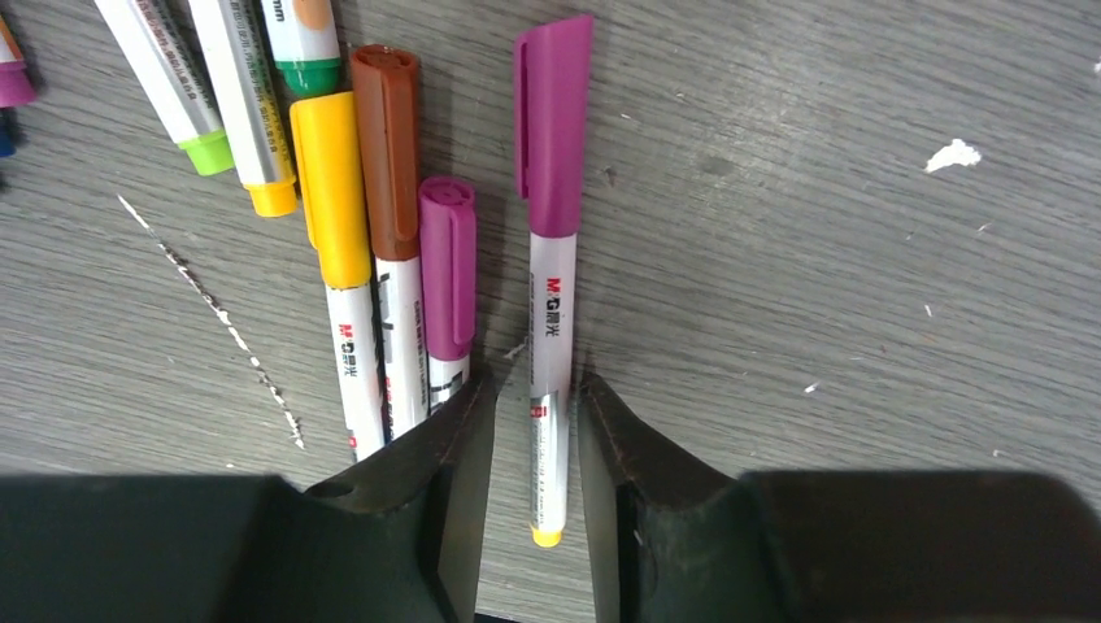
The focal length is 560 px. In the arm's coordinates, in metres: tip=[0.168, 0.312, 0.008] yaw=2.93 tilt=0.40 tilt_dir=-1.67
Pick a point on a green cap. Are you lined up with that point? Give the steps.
Green cap: at (208, 148)
Going straight down, the gripper lands at: (532, 386)
Offset right in the picture ≈ -0.064 m
Offset up in the picture ≈ 0.063 m
Picture right, in the arm's axes = (cos(yaw), sin(yaw)) = (cos(2.93), sin(2.93)) = (-0.978, 0.210)
Picture up, in the arm's axes = (-sin(yaw), cos(yaw)) = (-0.210, -0.978)
Move = offset right · picture right + offset up · picture up = -0.064 · (-0.978, 0.210) + 0.063 · (-0.210, -0.978) = (0.049, -0.075) m
Target = tip + move = (0.168, 0.312) + (0.049, -0.075) = (0.217, 0.237) m
Length of the move = √(0.049² + (-0.075)²) = 0.090 m
Lined up (within 0.02 m)? 0.090 ≥ 0.02, so no
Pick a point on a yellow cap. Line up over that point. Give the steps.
Yellow cap: at (322, 116)
Going straight down, the gripper lands at: (532, 386)
Offset right in the picture ≈ -0.038 m
Offset up in the picture ≈ 0.069 m
Picture right, in the arm's axes = (cos(yaw), sin(yaw)) = (cos(2.93), sin(2.93)) = (-0.978, 0.210)
Picture up, in the arm's axes = (-sin(yaw), cos(yaw)) = (-0.210, -0.978)
Move = offset right · picture right + offset up · picture up = -0.038 · (-0.978, 0.210) + 0.069 · (-0.210, -0.978) = (0.023, -0.075) m
Target = tip + move = (0.168, 0.312) + (0.023, -0.075) = (0.191, 0.237) m
Length of the move = √(0.023² + (-0.075)²) = 0.078 m
Lined up before the move (within 0.02 m)? 0.078 ≥ 0.02, so no
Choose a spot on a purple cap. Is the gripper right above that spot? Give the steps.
Purple cap: at (552, 51)
Going straight down, the gripper lands at: (532, 386)
Offset right in the picture ≈ 0.006 m
Offset up in the picture ≈ 0.081 m
Picture right, in the arm's axes = (cos(yaw), sin(yaw)) = (cos(2.93), sin(2.93)) = (-0.978, 0.210)
Picture up, in the arm's axes = (-sin(yaw), cos(yaw)) = (-0.210, -0.978)
Move = offset right · picture right + offset up · picture up = 0.006 · (-0.978, 0.210) + 0.081 · (-0.210, -0.978) = (-0.023, -0.078) m
Target = tip + move = (0.168, 0.312) + (-0.023, -0.078) = (0.145, 0.234) m
Length of the move = √((-0.023)² + (-0.078)²) = 0.081 m
Lined up (within 0.02 m)? 0.081 ≥ 0.02, so no
